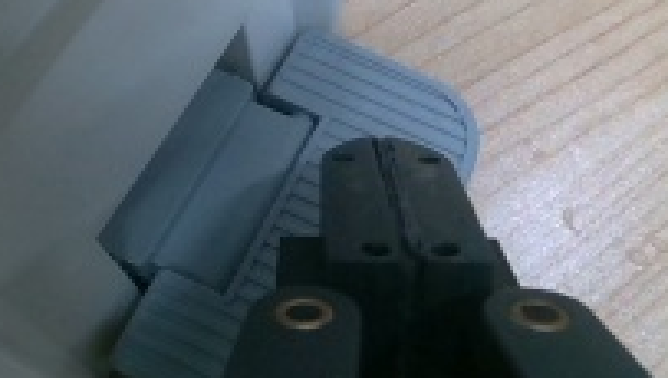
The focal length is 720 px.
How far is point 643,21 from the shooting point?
0.494 feet

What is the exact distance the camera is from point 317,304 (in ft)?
0.240

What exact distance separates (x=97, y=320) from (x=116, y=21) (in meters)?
0.046

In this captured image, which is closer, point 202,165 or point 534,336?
point 534,336

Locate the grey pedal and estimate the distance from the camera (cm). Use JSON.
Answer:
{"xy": [383, 96], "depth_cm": 12.9}

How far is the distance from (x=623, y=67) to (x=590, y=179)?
2.7 cm

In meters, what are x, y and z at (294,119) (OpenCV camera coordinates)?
(-0.007, -0.012, 0.126)

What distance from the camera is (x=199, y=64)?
10.6cm

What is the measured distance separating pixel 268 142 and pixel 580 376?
0.241 ft

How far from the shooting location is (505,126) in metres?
0.141

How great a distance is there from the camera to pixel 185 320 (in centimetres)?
10.6

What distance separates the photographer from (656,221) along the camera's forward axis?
130 millimetres

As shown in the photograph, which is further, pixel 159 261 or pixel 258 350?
pixel 159 261

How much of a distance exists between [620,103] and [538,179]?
2.4cm

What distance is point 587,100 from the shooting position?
0.467ft

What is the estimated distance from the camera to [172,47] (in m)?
0.095

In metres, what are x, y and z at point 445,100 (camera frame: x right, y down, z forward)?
(0.020, -0.016, 0.129)
